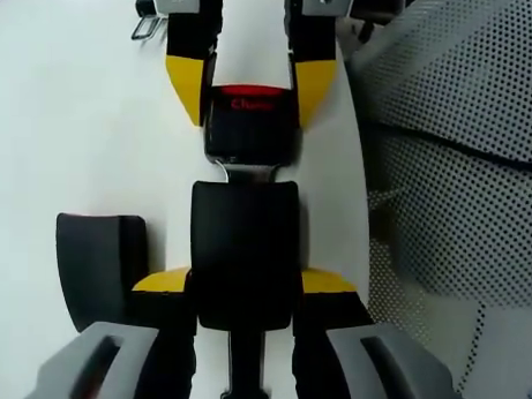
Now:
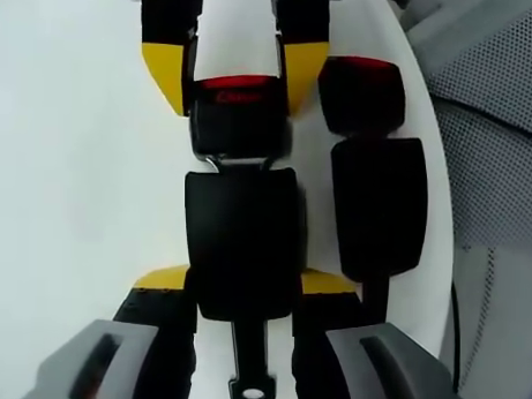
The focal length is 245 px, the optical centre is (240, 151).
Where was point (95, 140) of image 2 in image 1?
[32, 159]
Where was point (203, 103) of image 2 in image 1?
moved
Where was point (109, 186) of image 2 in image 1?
[34, 198]
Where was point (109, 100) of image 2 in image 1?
[45, 127]
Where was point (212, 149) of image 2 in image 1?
moved
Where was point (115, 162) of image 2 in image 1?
[41, 179]
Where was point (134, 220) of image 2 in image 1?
[46, 228]
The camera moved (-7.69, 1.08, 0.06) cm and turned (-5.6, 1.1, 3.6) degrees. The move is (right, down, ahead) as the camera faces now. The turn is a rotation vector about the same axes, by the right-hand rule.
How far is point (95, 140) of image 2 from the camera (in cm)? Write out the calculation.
Match in image 1: (32, 159)
Lens distortion: too large to triangulate
Depth by eye ≈ 14.5 cm
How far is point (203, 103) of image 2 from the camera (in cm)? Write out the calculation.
Match in image 1: it moved, so can't triangulate
Depth by eye ≈ 12.1 cm
